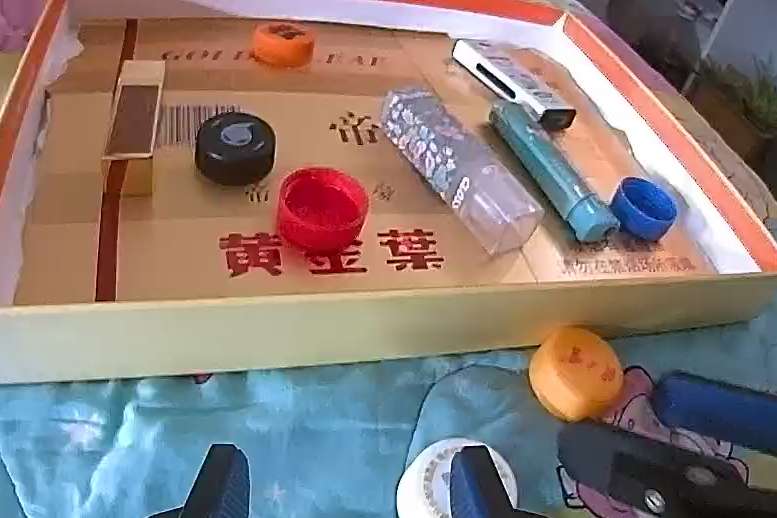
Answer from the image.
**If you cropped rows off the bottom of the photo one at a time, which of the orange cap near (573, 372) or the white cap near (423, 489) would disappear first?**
the white cap

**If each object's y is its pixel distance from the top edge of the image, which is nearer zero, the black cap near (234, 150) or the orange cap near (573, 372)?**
the black cap

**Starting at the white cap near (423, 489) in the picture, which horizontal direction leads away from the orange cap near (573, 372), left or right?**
left

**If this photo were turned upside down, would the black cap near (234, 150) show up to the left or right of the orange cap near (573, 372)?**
right

